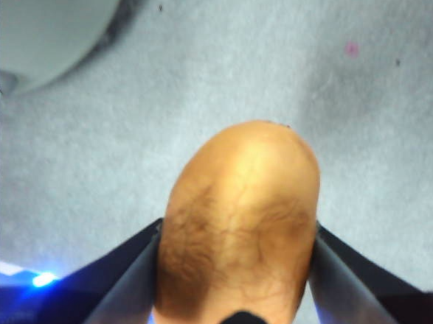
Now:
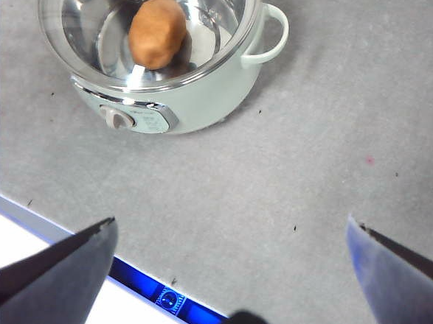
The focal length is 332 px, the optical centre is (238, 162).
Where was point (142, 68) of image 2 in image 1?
out of view
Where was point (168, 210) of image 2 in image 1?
[75, 199]
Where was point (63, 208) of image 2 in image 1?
out of view
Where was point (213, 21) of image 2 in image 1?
out of view
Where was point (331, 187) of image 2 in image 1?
[296, 110]
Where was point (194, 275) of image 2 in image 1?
hidden
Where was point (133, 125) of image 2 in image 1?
out of view
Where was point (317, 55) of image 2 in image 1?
out of view
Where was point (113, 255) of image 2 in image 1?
on the gripper
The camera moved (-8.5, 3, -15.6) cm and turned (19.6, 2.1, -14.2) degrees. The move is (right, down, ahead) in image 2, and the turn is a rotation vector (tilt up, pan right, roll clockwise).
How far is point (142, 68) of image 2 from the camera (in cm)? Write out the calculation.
Match in image 1: out of view, so can't triangulate
Depth by eye ≈ 41.7 cm
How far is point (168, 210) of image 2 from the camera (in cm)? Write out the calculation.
Match in image 1: (75, 199)
Lens distortion: small
Corrected for the turn = (75, 199) rotated by (-19.6, -2.1, 14.2) degrees = (26, 275)
Disparity in x = 26 - 168 = -142 px
Pixels from centre = 26 - 238 = -212 px
Depth = (focal length * move right - pixels from centre * move ahead) / disparity = (332 * (-8.5) - (-212) * (-15.6)) / (-142) = (-2822 - 3307.2) / (-142) = -6129.2 / (-142) = 43.2 cm
